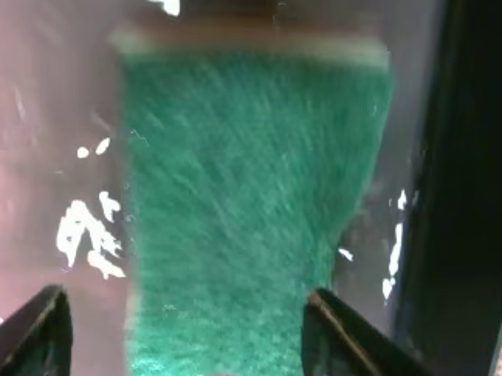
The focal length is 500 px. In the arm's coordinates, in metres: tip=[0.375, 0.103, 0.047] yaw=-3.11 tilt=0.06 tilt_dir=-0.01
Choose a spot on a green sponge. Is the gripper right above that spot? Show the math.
Green sponge: pixel (256, 123)
Going straight down, the gripper lands at: (193, 206)
Error right in the image ≈ 0.015 m
Error up in the image ≈ 0.023 m
Image right, in the arm's axes = (cos(yaw), sin(yaw)) = (cos(-3.11), sin(-3.11)) = (-1.000, -0.032)
Image up, in the arm's axes = (-sin(yaw), cos(yaw)) = (0.032, -1.000)
Move = error right × image right + error up × image up = 0.015 × (-1.000, -0.032) + 0.023 × (0.032, -1.000) = (-0.014, -0.023) m
Target = tip + move = (0.375, 0.103) + (-0.014, -0.023) = (0.361, 0.080) m
Length of the move = √((-0.014)² + (-0.023)²) = 0.027 m
Lined up (within 0.02 m)? 0.027 ≥ 0.02, so no
